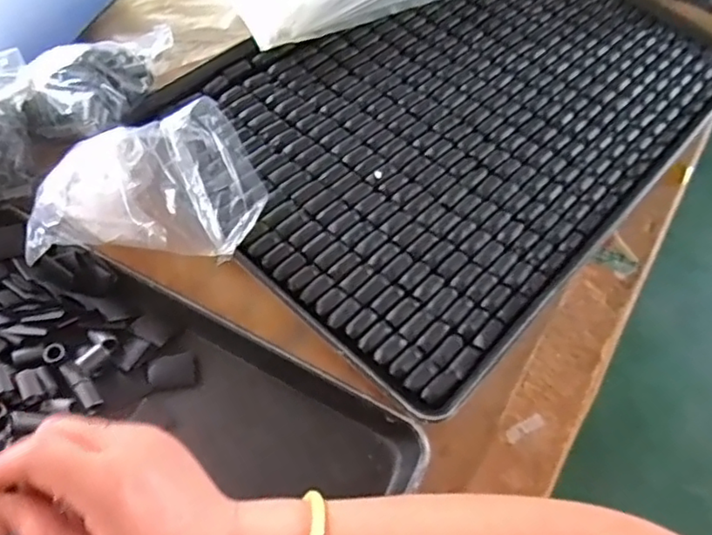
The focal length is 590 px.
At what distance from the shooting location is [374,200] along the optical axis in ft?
1.713

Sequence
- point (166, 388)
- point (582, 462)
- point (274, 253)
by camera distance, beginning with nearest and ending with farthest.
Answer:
point (166, 388)
point (274, 253)
point (582, 462)

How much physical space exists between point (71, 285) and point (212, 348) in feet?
0.382

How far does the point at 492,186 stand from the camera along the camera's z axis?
1.781 ft

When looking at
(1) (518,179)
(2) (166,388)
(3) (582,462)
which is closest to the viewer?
(2) (166,388)

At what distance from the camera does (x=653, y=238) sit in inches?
22.86

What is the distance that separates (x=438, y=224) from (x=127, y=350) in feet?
0.881

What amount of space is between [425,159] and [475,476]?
0.913 ft

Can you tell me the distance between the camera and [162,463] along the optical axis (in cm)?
31.3

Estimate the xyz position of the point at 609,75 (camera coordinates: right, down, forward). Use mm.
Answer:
(277, -210, 642)

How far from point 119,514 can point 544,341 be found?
34.7 cm

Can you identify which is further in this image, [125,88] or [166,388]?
[125,88]

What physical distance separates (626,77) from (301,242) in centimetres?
41.8

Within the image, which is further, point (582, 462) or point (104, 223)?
point (582, 462)

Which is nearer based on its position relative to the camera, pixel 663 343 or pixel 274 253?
pixel 274 253

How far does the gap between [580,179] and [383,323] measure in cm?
25.1

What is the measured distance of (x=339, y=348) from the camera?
43.8 cm

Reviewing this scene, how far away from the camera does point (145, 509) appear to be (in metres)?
0.286

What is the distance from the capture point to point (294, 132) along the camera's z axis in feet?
1.819

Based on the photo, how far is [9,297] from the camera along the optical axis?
0.432 m

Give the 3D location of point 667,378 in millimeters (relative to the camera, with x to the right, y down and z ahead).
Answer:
(707, 251, 1350)

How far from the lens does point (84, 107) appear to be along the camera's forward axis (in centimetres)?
47.8

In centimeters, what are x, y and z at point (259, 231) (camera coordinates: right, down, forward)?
(-8.1, -3.0, 49.5)
